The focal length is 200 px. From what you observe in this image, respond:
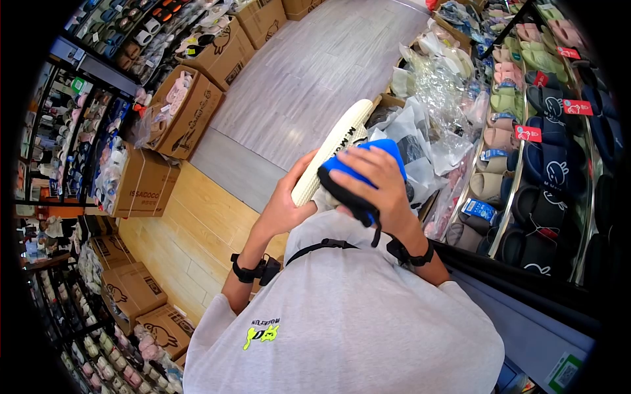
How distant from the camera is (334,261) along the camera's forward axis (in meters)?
0.36

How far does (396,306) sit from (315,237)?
288 millimetres

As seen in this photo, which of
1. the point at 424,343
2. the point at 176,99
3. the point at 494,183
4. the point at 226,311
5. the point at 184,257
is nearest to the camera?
the point at 424,343

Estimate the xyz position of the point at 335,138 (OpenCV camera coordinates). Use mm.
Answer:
(20, -91, 297)

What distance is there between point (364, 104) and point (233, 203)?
5.074 ft

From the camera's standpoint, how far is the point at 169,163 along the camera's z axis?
1539 mm

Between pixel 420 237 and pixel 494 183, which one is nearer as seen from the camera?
pixel 420 237

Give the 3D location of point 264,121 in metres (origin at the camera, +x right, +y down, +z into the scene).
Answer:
(-0.515, -0.688, 1.665)

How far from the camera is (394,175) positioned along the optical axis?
0.928 feet

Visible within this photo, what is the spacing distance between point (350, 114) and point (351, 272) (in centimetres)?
25.7

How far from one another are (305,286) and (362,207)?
0.510 feet

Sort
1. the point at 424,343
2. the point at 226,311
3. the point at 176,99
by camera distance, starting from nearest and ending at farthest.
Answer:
the point at 424,343, the point at 226,311, the point at 176,99

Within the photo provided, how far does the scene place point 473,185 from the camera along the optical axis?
570mm

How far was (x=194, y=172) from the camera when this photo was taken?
168.4 centimetres

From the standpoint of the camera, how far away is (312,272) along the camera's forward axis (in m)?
0.34

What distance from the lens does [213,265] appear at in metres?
1.60

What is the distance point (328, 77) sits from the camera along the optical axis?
5.433 feet

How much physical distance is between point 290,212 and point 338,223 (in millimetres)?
257

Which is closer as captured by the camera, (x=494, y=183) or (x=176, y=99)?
(x=494, y=183)

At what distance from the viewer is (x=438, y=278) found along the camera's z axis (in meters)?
0.39

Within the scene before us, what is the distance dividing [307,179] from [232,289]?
28.3 centimetres

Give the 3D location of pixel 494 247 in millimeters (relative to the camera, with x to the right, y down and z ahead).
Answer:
(399, 113, 327)

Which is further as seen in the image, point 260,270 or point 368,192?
point 260,270
